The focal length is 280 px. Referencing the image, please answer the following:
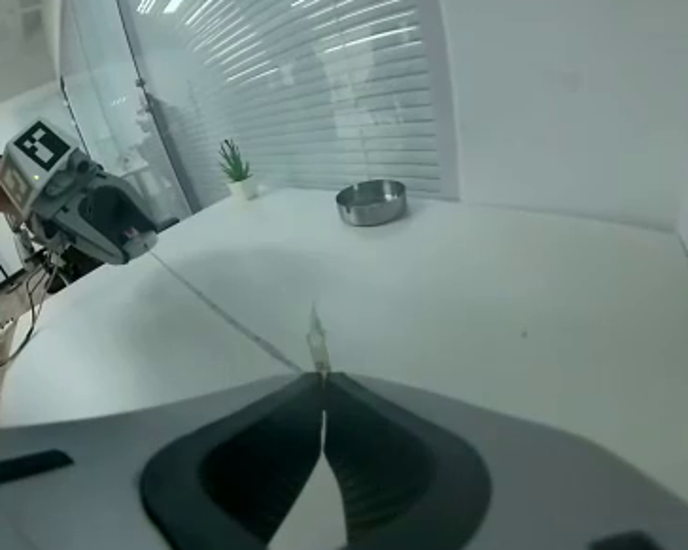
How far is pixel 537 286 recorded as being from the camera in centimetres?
22.2

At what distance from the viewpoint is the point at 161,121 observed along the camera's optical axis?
0.827m

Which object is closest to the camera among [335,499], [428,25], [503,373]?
[335,499]

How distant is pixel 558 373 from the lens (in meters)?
0.159

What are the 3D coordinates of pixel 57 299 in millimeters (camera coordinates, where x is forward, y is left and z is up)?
(384, 521, -65)

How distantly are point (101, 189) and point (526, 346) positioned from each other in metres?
0.462

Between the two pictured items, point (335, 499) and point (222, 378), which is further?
point (222, 378)

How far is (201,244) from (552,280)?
48.0cm

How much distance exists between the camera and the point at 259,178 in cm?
69.7

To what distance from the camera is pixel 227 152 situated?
1.773 ft

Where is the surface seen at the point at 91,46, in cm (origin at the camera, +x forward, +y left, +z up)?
(87.8, 133.8, 117.5)

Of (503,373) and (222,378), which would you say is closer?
(503,373)

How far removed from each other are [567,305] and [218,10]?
0.771 m

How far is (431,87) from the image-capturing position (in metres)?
0.322

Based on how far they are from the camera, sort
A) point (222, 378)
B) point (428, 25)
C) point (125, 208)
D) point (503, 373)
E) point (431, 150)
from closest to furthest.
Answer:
point (503, 373), point (222, 378), point (428, 25), point (125, 208), point (431, 150)

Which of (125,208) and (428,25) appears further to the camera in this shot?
(125,208)

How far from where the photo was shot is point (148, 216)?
0.306 metres

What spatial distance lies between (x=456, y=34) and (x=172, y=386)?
461mm

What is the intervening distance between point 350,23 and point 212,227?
427 millimetres

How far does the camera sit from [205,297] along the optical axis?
0.310m

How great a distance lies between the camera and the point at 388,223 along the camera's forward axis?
369 millimetres

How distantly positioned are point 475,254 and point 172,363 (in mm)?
306

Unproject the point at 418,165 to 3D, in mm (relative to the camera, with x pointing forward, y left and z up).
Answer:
(430, -122, 173)
